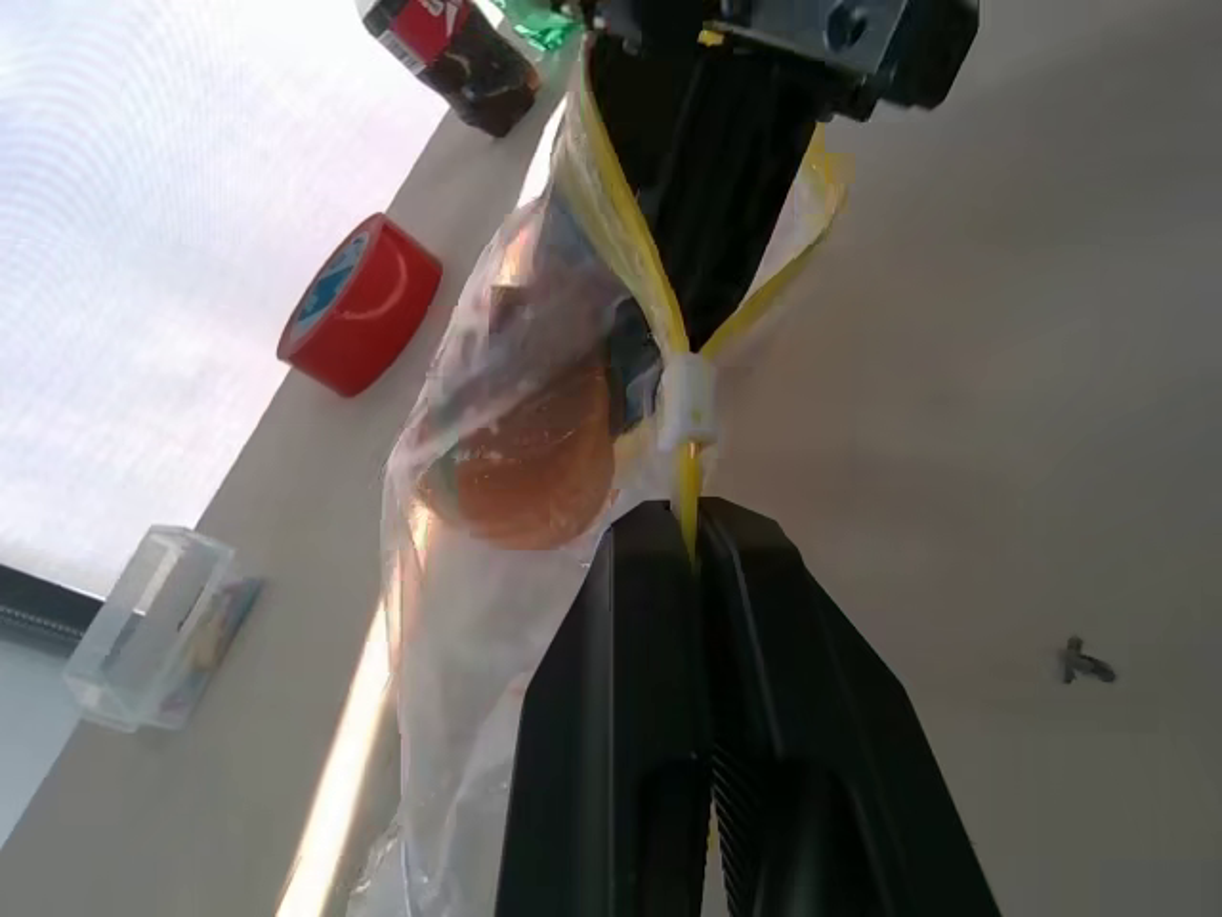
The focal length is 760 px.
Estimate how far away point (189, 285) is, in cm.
76.9
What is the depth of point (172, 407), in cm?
77.2
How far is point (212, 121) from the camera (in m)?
0.76
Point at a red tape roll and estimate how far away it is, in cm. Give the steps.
Pixel: (363, 306)
Edges: (314, 376), (411, 239)
Size in the image = √((411 - 314)² + (376 - 239)²) = 168 px
Actual size ≈ 10.3 cm
Depth = focal length · actual size / size in the image = 760 · 10.3 / 168 = 46.6 cm
